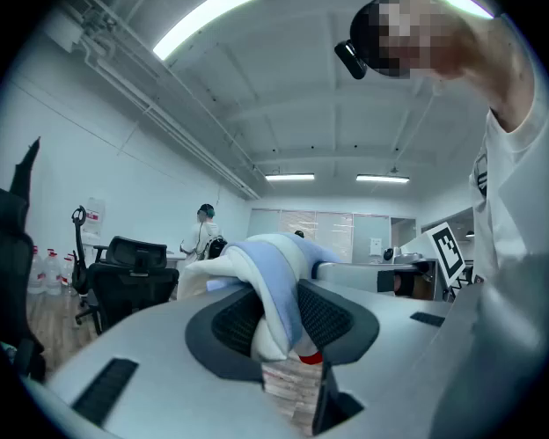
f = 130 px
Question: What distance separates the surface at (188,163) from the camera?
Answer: The surface at (188,163) sits about 229.3 cm away.

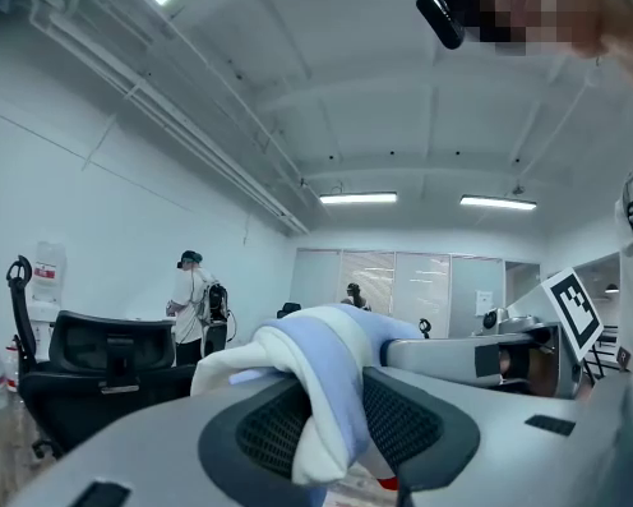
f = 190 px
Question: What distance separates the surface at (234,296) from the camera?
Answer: The surface at (234,296) sits about 276.0 cm away.

